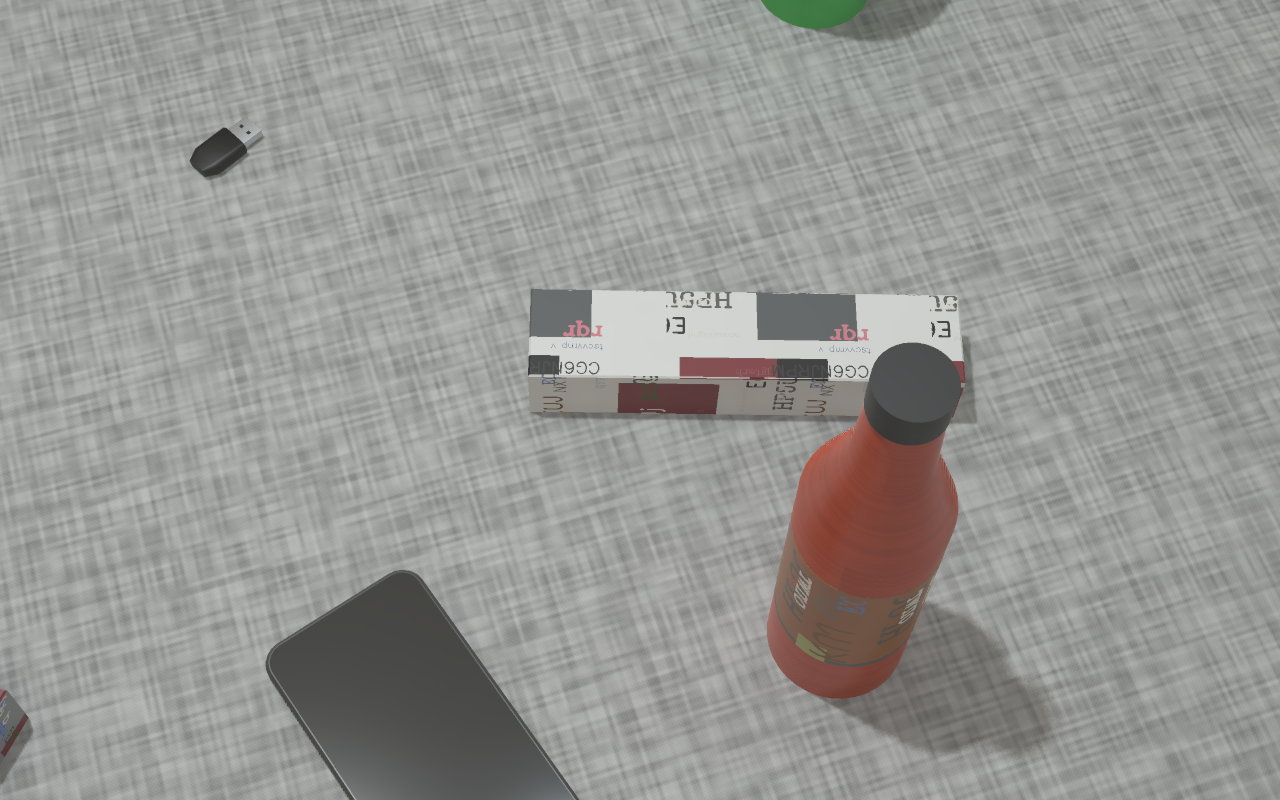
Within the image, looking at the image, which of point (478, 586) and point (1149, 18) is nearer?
point (478, 586)

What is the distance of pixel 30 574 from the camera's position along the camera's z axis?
851mm

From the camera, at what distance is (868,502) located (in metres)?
0.689

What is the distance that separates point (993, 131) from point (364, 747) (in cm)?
43.4

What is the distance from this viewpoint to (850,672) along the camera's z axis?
804 millimetres

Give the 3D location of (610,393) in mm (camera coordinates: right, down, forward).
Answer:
(-13, -3, 877)

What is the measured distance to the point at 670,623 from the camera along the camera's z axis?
33.37 inches

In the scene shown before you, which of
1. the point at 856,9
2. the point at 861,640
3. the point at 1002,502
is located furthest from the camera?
the point at 856,9

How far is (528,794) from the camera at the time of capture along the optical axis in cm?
80.3

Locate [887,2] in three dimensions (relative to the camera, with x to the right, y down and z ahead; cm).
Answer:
(12.8, -20.6, 100.9)

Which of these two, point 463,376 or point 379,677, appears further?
point 463,376

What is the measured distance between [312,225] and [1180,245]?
41.9cm

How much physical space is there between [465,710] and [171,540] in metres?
0.155

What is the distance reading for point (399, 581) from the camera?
2.771 feet

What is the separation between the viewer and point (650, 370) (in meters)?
0.865

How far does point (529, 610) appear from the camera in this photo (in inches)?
33.41

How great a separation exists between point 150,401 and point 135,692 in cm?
13.9
